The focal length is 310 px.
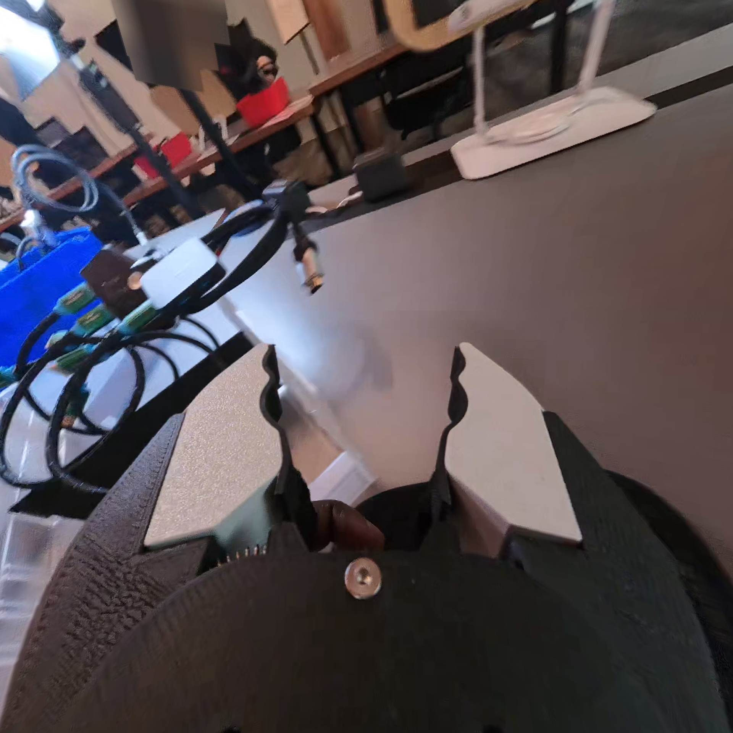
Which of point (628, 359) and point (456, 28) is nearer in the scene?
point (628, 359)

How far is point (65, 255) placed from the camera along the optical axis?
1.602 ft

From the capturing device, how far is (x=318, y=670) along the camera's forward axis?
0.040 m

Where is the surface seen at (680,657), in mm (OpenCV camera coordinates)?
(45, 42, 44)

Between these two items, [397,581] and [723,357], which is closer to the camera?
[397,581]

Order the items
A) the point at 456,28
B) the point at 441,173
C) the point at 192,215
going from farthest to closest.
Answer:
the point at 192,215, the point at 441,173, the point at 456,28

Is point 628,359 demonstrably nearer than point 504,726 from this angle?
No

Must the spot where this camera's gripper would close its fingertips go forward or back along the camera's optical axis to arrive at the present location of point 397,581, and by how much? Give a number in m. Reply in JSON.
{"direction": "back", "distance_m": 0.095}

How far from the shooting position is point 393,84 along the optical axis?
4.531ft

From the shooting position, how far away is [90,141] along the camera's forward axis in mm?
2420

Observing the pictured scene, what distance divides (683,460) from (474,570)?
0.632ft

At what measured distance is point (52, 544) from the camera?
288 mm

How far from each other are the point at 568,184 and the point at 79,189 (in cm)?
246.8

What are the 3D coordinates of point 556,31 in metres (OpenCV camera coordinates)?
(0.873, -1.539, 1.411)

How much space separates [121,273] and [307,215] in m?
0.358

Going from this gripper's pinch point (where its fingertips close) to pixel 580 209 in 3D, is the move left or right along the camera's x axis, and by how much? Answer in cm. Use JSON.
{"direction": "right", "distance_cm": 22.2}

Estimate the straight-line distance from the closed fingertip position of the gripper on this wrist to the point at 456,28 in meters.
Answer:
0.431

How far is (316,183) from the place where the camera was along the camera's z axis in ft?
9.390

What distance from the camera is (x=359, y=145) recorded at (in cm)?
176.1

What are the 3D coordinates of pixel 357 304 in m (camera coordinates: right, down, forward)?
(-0.010, -0.071, 0.351)

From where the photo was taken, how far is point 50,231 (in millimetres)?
541

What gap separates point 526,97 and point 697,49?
263.9 cm

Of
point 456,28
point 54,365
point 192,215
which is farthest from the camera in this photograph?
point 192,215

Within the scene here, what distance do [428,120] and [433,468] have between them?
1933mm

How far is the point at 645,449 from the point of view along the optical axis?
17.4cm

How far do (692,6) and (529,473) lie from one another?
4.239m

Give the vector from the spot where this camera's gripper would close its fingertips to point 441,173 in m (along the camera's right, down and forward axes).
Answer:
(0.118, -0.293, 0.339)
